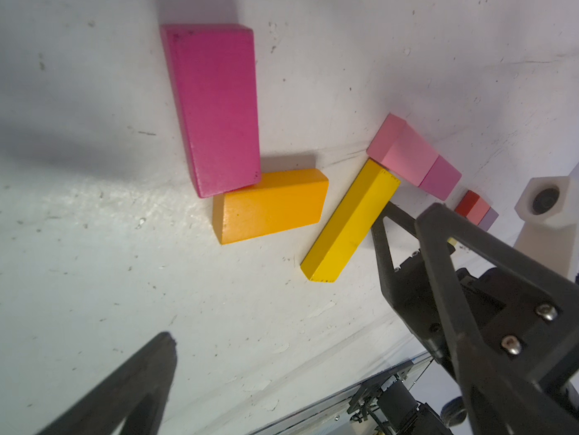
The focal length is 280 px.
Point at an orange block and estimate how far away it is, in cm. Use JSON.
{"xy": [271, 204], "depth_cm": 14.3}
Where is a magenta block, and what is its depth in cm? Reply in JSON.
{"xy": [215, 108], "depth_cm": 10.4}
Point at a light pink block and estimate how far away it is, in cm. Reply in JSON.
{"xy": [400, 150], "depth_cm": 18.4}
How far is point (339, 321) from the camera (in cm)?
29.9
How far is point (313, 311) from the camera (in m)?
0.254
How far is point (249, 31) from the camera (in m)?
0.099
